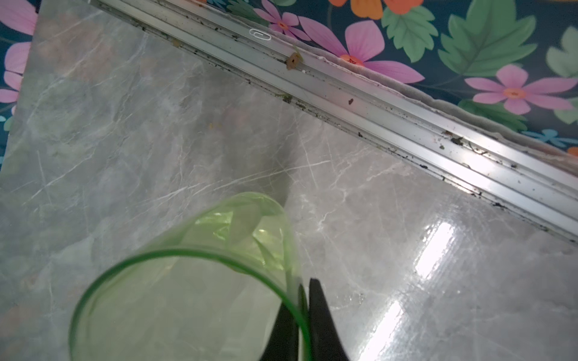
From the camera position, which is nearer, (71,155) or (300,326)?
(300,326)

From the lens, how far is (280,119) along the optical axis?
0.188 meters

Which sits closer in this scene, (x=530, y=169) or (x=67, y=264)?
(x=530, y=169)

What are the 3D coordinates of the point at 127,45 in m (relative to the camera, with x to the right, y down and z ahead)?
(-0.186, -0.128, 0.215)

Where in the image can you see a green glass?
[187, 282]

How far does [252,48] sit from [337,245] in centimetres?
22.7

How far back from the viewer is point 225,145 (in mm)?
199

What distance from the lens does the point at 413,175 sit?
0.169m

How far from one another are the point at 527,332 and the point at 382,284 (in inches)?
4.37

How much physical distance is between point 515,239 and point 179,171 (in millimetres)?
302

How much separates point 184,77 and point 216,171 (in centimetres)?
9.5

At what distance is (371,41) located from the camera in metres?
0.176

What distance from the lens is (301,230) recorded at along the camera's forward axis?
18.9 centimetres

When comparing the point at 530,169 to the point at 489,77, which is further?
the point at 530,169

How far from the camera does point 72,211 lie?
0.240m

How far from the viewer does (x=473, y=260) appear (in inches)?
6.43

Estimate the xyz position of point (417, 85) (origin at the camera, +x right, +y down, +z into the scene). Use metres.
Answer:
(0.117, -0.084, 0.207)

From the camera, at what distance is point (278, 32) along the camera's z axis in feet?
0.778
